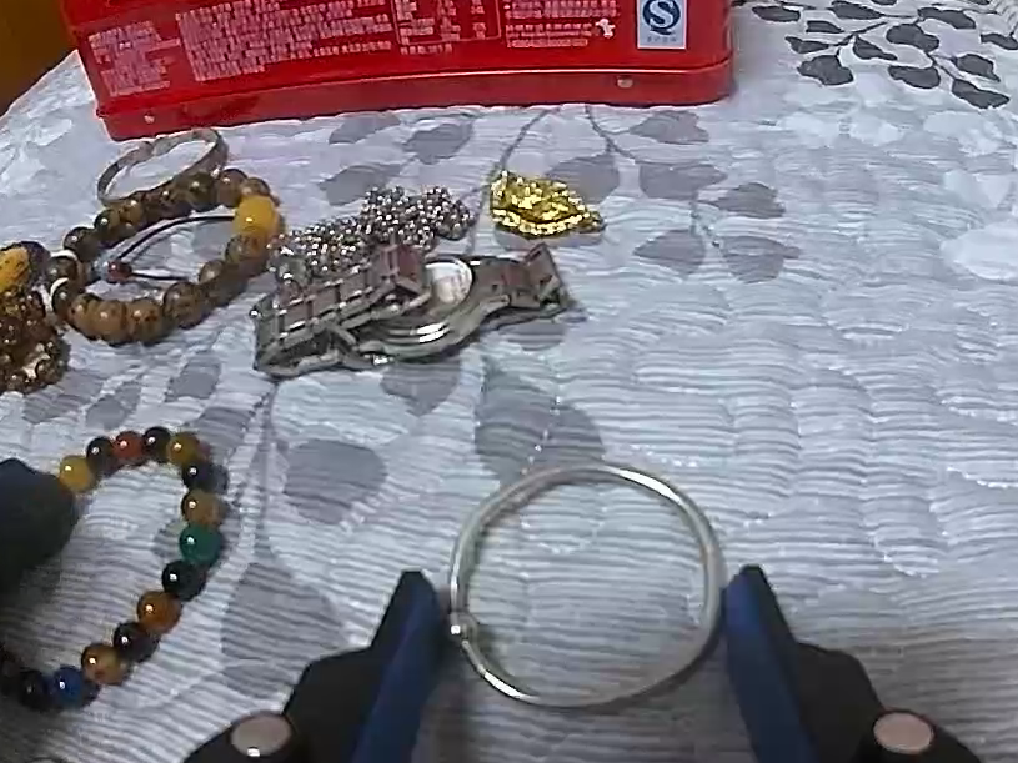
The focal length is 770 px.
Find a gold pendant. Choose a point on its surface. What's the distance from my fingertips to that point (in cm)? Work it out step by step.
Where the fingertips would meet: pixel (590, 616), depth ≈ 12.9 cm
Gold pendant: pixel (533, 207), depth ≈ 19.0 cm
Forward = object depth - fingertip depth = 19.0 - 12.9 = 6.1 cm
Right of the fingertips ≈ -1.4 cm
Down from the fingertips ≈ -8.6 cm
Total distance = sqrt(forward^2 + right^2 + down^2) = sqrt(6.1^2 + (-1.4)^2 + (-8.6)^2) = 10.6 cm
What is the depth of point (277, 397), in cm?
15.8
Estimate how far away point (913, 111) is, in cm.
22.5
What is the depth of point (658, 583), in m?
0.126
